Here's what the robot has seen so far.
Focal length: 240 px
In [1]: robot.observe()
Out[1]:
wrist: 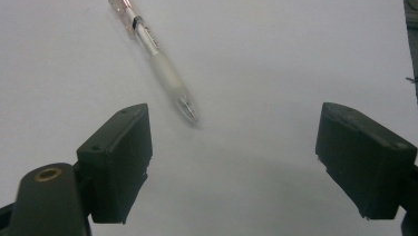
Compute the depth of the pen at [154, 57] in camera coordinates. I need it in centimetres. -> The camera sees the pen at [154, 57] at a depth of 16.7 cm.
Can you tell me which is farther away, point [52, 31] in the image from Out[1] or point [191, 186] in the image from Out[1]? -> As for point [52, 31] in the image from Out[1] and point [191, 186] in the image from Out[1], the farther away is point [52, 31] in the image from Out[1].
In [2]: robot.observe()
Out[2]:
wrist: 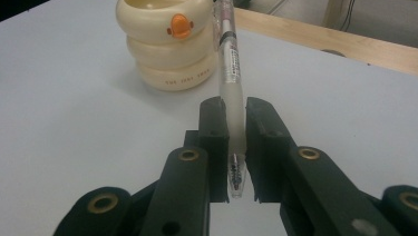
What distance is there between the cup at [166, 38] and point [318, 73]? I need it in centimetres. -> The estimated distance from point [318, 73] to the cup at [166, 38] is 19.1 cm.
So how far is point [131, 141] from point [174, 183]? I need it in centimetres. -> Measured point to point, point [131, 141] and point [174, 183] are 19.8 cm apart.
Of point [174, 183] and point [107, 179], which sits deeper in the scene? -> Of point [174, 183] and point [107, 179], the one with the larger depth is point [107, 179].
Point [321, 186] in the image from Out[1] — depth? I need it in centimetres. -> The camera is separated from point [321, 186] in the image from Out[1] by 12.3 cm.
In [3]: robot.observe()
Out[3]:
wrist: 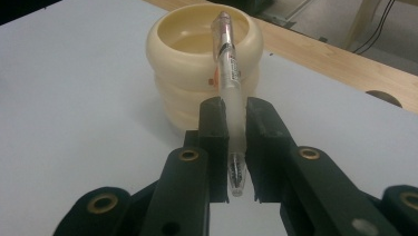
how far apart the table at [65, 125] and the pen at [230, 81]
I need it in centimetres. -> A string stretched from the table at [65, 125] to the pen at [230, 81] would measure 23.3 cm.
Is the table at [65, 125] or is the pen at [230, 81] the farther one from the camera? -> Between the table at [65, 125] and the pen at [230, 81], the object deeper in the scene is the table.
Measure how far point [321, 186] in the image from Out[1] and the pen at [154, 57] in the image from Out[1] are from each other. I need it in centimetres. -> Measured point to point, point [321, 186] in the image from Out[1] and the pen at [154, 57] in the image from Out[1] are 13.1 cm apart.
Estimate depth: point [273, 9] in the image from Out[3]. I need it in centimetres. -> The camera is separated from point [273, 9] in the image from Out[3] by 171.6 cm.
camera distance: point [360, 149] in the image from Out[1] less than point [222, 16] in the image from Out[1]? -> yes
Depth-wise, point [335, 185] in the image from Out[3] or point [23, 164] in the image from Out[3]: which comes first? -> Of point [335, 185] in the image from Out[3] and point [23, 164] in the image from Out[3], nearest the camera position is point [335, 185] in the image from Out[3].
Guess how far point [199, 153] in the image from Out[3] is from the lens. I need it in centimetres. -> Point [199, 153] in the image from Out[3] appears at a camera distance of 7.9 cm.
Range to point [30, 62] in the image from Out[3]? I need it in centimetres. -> Point [30, 62] in the image from Out[3] has a depth from the camera of 34.3 cm.
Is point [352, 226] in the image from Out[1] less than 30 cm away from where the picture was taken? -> yes
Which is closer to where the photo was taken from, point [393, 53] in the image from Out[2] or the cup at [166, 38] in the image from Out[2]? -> Measured from the camera, the closer of point [393, 53] in the image from Out[2] and the cup at [166, 38] in the image from Out[2] is the cup at [166, 38] in the image from Out[2].
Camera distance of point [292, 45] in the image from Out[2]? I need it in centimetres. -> The depth at point [292, 45] in the image from Out[2] is 34.3 cm.
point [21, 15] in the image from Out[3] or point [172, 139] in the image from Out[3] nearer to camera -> Between point [21, 15] in the image from Out[3] and point [172, 139] in the image from Out[3], the one that comes first in depth is point [172, 139] in the image from Out[3].
